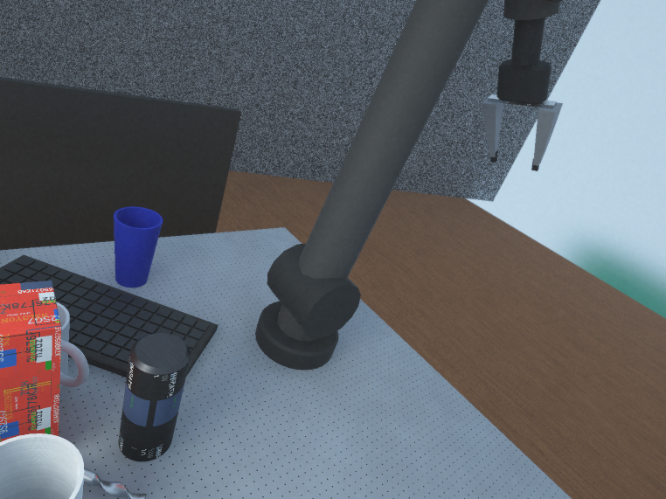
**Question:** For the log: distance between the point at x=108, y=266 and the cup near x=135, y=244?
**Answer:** 0.108 meters

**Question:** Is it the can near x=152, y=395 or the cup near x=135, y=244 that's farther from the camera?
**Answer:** the cup

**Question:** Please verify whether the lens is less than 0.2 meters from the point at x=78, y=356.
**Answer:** no

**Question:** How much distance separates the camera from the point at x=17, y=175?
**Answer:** 0.864 meters

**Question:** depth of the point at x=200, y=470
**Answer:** 0.454 meters

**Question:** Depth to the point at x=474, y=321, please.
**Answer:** 2.654 meters

